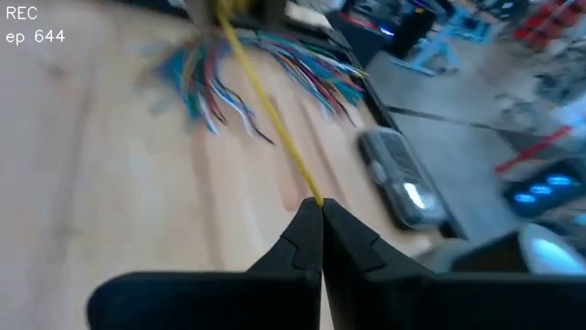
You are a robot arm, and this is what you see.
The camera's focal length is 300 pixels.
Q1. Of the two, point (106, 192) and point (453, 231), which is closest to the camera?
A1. Point (106, 192)

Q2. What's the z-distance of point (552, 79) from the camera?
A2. ~3.61 meters

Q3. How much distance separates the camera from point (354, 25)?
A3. ~1.95 meters

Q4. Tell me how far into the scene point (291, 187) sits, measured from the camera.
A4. ~0.33 meters

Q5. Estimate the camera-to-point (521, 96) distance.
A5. ~4.12 meters

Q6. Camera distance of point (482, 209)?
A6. ~2.11 meters

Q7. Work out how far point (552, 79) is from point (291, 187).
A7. ~4.71 meters

